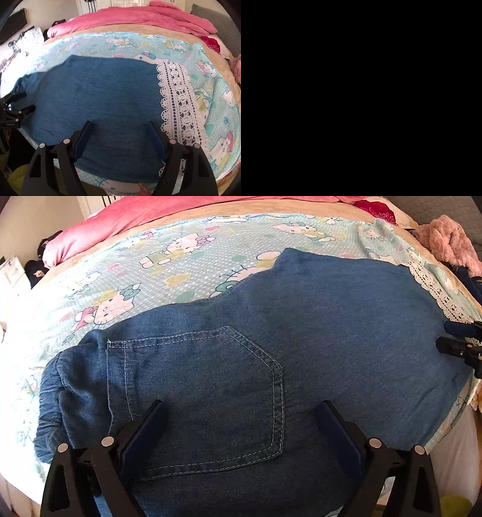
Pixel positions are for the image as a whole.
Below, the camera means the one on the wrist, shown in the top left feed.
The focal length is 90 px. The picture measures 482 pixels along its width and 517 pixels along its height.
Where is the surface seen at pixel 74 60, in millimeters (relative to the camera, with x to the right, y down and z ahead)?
(-125, -106, 218)

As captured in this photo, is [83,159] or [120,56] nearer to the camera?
[83,159]

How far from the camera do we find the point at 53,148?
61 mm

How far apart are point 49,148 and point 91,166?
0.055m

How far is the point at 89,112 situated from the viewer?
129 mm

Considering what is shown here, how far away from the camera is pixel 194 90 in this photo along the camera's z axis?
0.141 m

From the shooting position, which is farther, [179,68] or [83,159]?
[179,68]

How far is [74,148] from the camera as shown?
0.208 feet

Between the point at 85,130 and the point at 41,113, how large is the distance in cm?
12.9

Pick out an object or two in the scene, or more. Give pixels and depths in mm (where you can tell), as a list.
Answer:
- beige blanket (135, 28): 413 mm
- leg (98, 90): 150 mm
- white lace hem (180, 105)

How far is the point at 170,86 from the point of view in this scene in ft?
0.443

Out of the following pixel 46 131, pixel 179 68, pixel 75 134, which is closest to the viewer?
pixel 75 134

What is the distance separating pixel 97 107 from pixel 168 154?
109 millimetres

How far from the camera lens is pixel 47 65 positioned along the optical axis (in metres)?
0.270

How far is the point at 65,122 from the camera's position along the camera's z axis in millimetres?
122

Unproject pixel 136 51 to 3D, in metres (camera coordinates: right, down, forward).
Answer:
(0.049, -0.140, 0.243)

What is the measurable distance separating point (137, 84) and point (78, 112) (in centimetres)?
10.4

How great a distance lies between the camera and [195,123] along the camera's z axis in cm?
8.7
